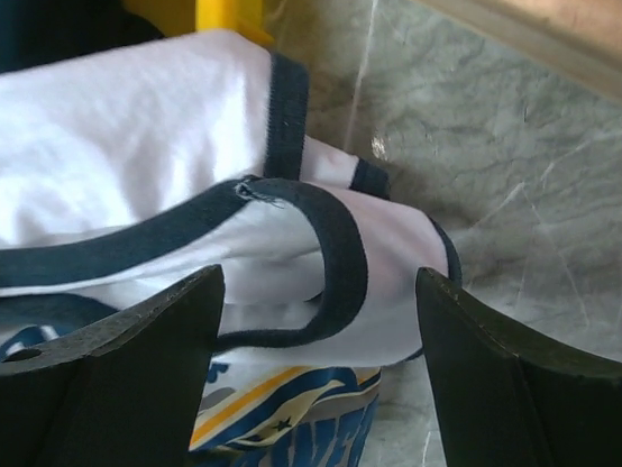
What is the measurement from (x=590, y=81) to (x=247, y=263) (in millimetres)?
150

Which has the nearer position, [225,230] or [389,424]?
[225,230]

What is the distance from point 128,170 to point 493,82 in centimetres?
15.5

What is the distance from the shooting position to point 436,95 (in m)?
0.20

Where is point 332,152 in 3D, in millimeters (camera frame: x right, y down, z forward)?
(9, -31, 169)

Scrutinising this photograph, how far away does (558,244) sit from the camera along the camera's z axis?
7.39 inches

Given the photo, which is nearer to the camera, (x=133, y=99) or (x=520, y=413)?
(x=520, y=413)

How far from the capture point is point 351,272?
0.435 ft

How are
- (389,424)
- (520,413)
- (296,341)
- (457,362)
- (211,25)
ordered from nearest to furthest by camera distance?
(520,413) → (457,362) → (296,341) → (211,25) → (389,424)

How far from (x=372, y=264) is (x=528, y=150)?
9.9 cm

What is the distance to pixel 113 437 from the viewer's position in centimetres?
7.9

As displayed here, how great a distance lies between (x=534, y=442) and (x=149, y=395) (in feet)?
0.24

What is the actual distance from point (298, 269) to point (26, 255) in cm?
9.6

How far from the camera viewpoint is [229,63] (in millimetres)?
159

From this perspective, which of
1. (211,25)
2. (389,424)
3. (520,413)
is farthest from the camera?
(389,424)

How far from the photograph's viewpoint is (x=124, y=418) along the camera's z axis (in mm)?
83

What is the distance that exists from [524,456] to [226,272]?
0.11 meters

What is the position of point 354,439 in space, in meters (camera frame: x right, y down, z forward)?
(0.017, 0.079, 0.170)

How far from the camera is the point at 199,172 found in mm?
157

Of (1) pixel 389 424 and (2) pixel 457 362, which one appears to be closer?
(2) pixel 457 362

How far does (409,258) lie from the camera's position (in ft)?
0.49

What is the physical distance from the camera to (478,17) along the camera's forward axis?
16.9 centimetres

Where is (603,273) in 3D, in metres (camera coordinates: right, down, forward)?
(0.126, 0.017, 0.183)
